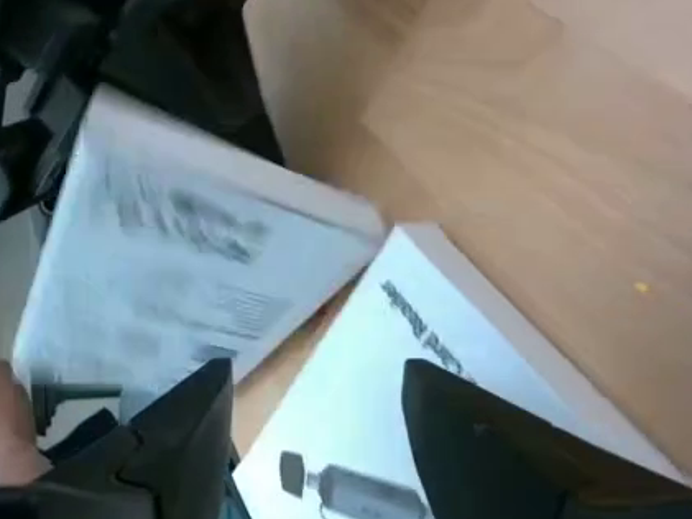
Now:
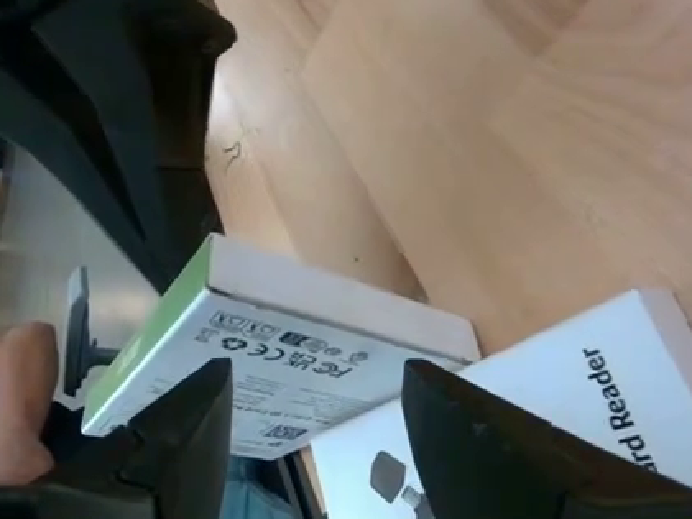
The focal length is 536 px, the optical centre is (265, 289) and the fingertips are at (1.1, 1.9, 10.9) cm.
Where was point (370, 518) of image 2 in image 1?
[285, 507]
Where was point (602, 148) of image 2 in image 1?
[458, 134]
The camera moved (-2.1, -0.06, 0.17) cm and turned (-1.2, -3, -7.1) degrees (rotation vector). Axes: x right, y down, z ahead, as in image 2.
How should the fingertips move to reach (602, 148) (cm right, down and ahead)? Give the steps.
In image 1: (458, 134)
Lens distortion: small
Corrected for the turn = (458, 134) rotated by (1.2, 3, 7.1) degrees = (511, 146)
Shift in x = 511 − 602 = -91 px
Pixels from centre = 511 − 265 = 246 px
Depth = (focal length × move right − pixels from centre × move ahead) / shift = (536 × (-2.1) − 246 × 0.17) / (-91) = (-1125.6 − 41.82) / (-91) = -1167.42 / (-91) = 12.8 cm
Right of the camera = (x − centre x) × depth / focal length = (602 − 265) × 12.8 / 536 = 8.0 cm
Down from the camera = (y − centre y) × depth / focal length = (148 − 289) × 12.8 / 536 = -3.4 cm
From the fingertips = (right, down, depth) − fingertips = (8.0, -3.4, 12.8) − (1.1, 1.9, 10.9) = (6.9, -5.3, 1.9) cm
Between the fingers? no
